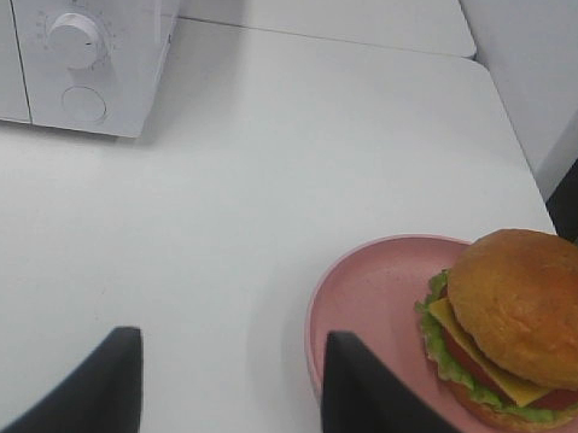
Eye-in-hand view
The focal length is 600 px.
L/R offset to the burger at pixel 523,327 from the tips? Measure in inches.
6.2 inches to the right
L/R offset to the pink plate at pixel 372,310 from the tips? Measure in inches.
3.8 inches to the right
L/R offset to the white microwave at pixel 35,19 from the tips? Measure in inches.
5.5 inches to the left
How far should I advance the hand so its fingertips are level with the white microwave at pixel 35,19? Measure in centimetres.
36.4 centimetres
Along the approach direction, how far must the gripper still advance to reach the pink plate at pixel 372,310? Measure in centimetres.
26.6 centimetres
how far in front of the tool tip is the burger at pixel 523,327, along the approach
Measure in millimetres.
183 millimetres
